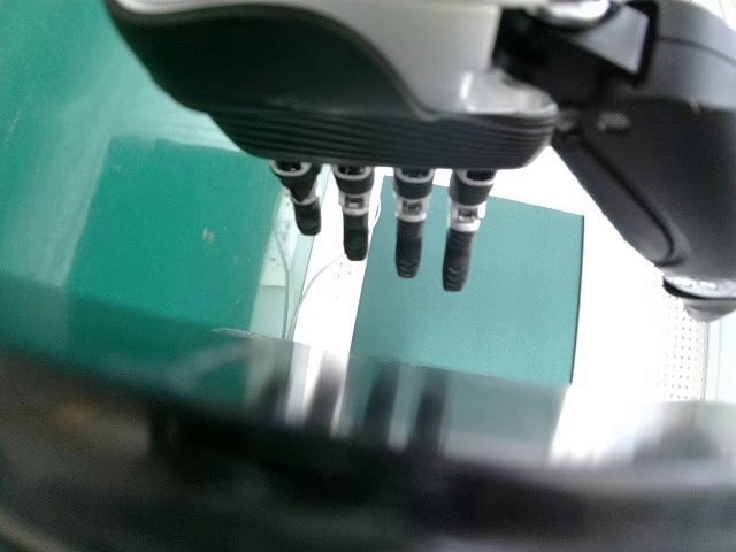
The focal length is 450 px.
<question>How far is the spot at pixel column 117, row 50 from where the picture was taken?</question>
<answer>8 inches</answer>
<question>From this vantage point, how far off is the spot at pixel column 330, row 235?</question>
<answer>31 inches</answer>
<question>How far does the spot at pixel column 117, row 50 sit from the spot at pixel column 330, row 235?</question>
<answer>24 inches</answer>
